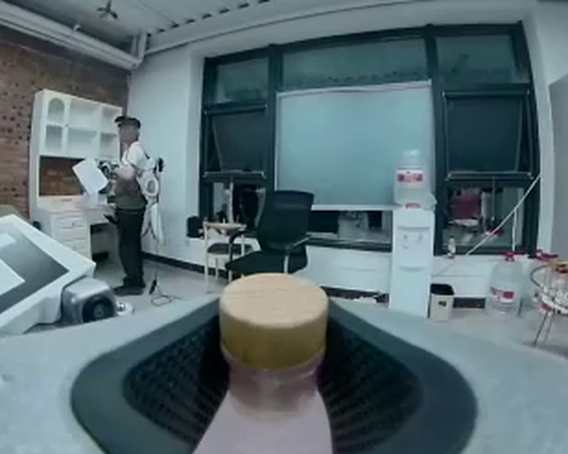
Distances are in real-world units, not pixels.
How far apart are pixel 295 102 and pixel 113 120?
2.166 meters

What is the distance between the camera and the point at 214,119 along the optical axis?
3.120m

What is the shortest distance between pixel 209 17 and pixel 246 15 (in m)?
0.479

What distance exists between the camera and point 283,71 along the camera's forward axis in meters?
2.758

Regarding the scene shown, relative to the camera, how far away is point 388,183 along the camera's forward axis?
256.7cm

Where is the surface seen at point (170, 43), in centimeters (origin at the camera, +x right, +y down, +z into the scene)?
(-138.0, -212.8, 270.2)

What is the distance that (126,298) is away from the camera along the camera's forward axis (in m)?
2.350

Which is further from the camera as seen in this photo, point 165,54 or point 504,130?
point 165,54

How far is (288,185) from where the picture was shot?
2.915 metres

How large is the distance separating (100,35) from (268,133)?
2.616 m

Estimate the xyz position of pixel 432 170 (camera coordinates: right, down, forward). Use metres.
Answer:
(1.389, -0.478, 2.391)

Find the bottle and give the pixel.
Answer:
[264, 445]

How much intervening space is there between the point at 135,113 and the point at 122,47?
0.949 meters

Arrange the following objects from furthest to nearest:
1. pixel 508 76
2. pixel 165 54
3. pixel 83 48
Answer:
pixel 165 54 > pixel 83 48 > pixel 508 76

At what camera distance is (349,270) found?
8.229ft

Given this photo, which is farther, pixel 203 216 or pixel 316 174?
pixel 203 216

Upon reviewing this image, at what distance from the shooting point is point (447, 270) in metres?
2.210

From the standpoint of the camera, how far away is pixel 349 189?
270.4cm
